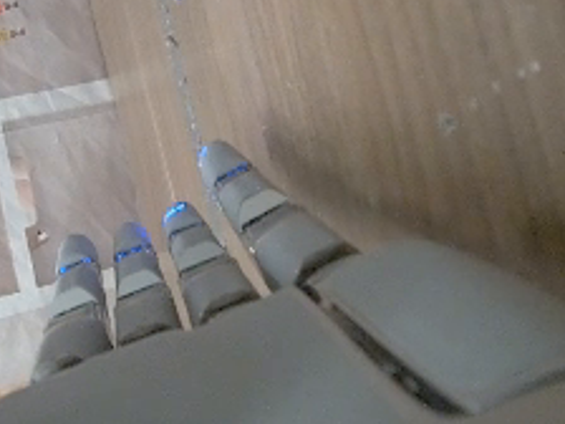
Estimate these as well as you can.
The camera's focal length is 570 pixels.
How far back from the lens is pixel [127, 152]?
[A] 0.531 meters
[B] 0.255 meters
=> [A] 0.531 meters
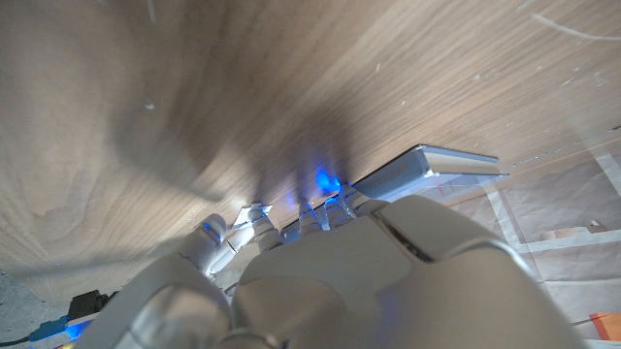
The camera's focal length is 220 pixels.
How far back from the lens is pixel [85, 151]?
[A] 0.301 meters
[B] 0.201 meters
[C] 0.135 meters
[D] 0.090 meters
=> [D] 0.090 meters
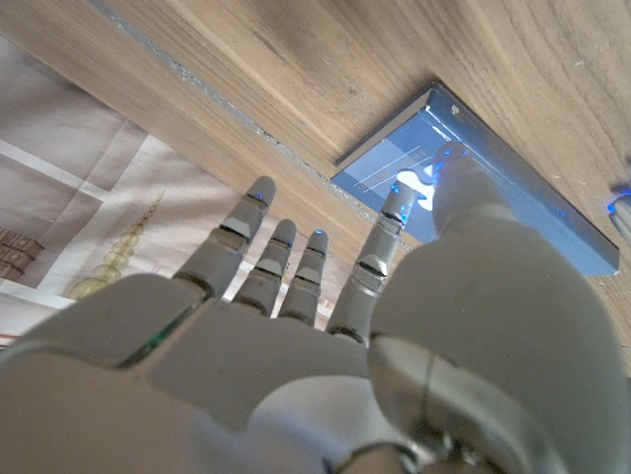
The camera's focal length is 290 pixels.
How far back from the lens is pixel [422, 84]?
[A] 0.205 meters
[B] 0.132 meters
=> [A] 0.205 meters
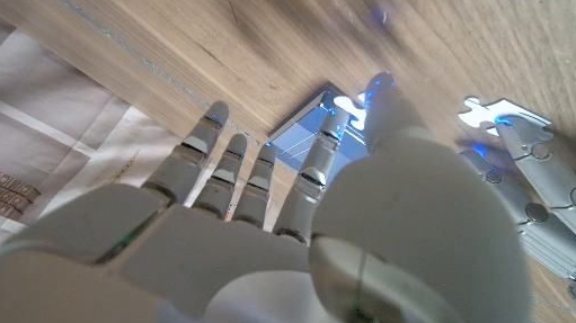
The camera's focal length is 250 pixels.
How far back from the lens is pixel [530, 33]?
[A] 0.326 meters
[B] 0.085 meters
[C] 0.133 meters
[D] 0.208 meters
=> [C] 0.133 meters
